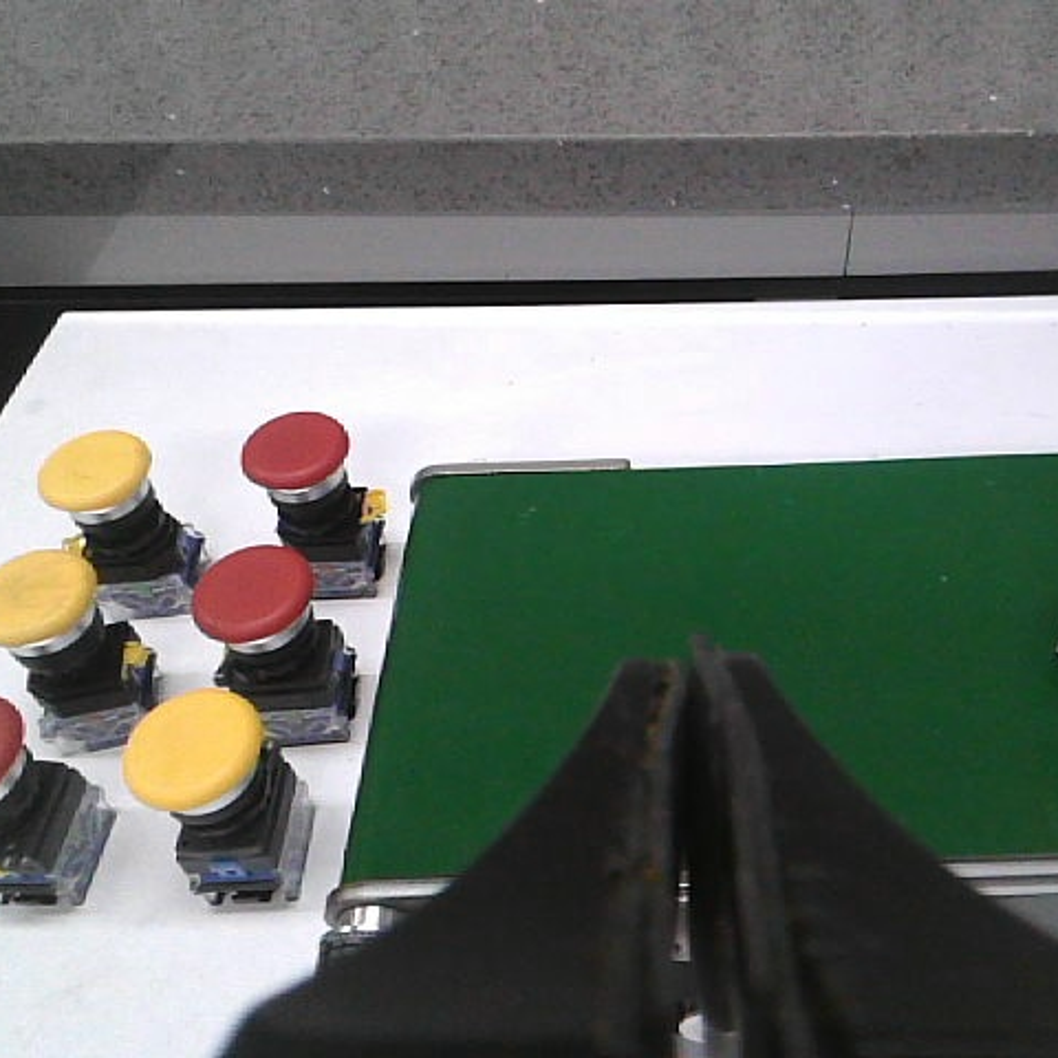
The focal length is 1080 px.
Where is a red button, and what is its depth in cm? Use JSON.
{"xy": [294, 450], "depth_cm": 39.2}
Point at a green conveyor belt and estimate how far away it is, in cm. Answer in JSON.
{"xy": [902, 594], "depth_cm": 35.0}
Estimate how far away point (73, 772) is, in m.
0.352
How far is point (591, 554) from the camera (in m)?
0.365
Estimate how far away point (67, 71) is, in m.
0.545
